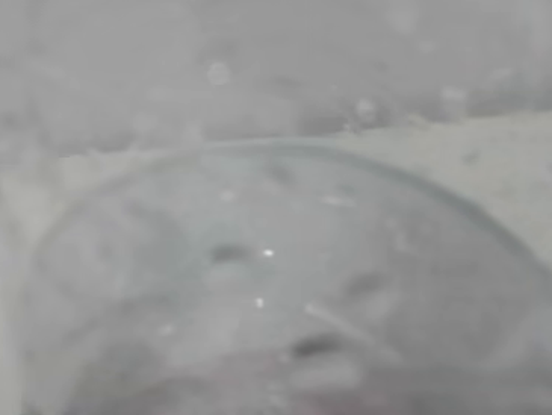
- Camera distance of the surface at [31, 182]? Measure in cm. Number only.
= 32.0
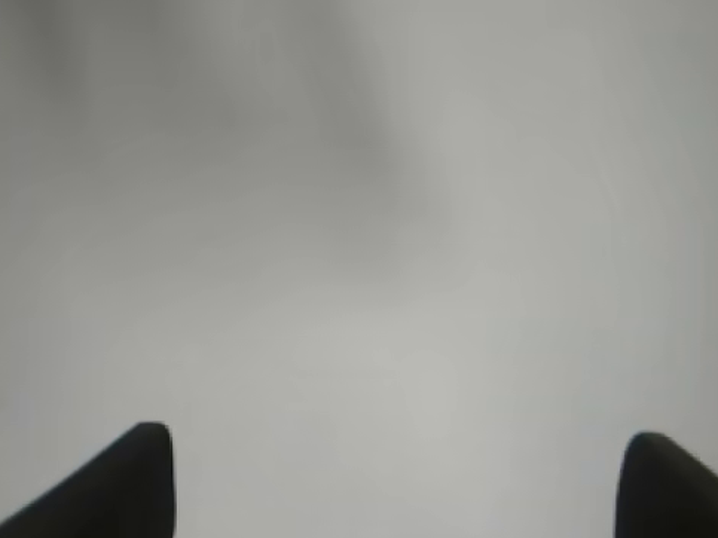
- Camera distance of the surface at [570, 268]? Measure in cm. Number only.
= 24.3
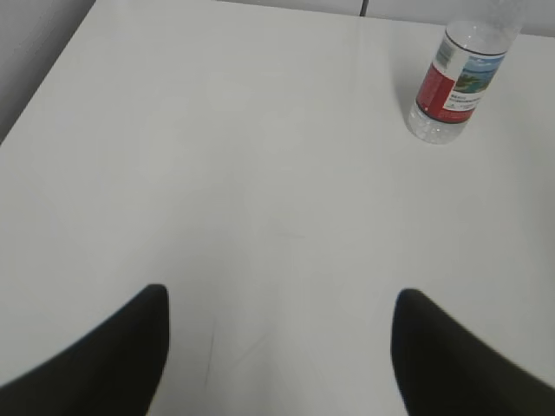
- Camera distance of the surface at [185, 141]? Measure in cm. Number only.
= 46.1
